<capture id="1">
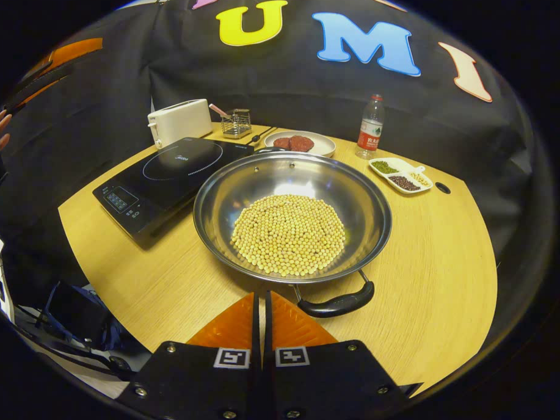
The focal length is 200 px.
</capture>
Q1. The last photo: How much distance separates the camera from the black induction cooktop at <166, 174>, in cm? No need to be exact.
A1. 34 centimeters

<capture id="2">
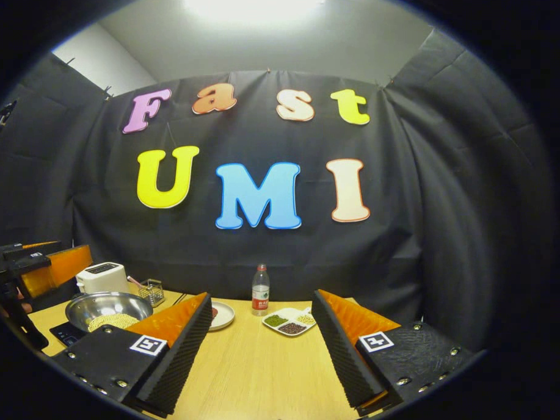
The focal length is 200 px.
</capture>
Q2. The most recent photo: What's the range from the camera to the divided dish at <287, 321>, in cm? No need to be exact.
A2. 55 centimeters

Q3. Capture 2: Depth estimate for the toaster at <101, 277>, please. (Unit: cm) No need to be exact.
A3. 42 centimeters

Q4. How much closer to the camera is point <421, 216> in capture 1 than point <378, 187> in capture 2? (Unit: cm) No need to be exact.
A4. 46 centimeters

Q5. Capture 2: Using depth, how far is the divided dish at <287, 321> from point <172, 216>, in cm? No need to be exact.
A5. 67 centimeters

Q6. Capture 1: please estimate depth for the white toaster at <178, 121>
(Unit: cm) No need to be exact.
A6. 50 centimeters

